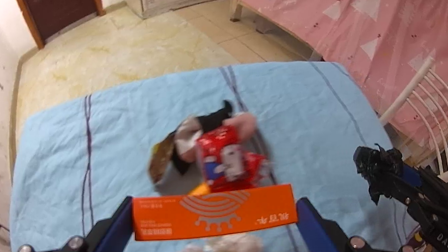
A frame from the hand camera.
**Question:** Which one's further back, the blue table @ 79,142 or the long orange box?
[A] the blue table
[B] the long orange box
**Answer:** A

**Question:** Determine the physical width of the long orange box.
**Answer:** 2.2 cm

**Question:** What distance separates the brown wrapper @ 161,157 from the blue table?
[A] 12.9 cm
[B] 7.3 cm
**Answer:** A

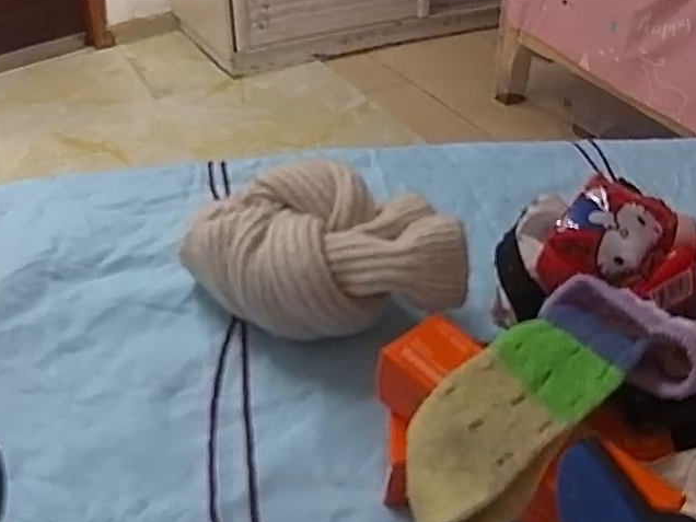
**Question:** Which one's further back, the striped sock @ 509,427 or the blue cloth-covered table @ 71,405?
[A] the striped sock
[B] the blue cloth-covered table
**Answer:** B

**Question:** What distance separates the blue cloth-covered table from the orange box @ 427,378?
[A] 12.8 cm
[B] 7.0 cm
**Answer:** A

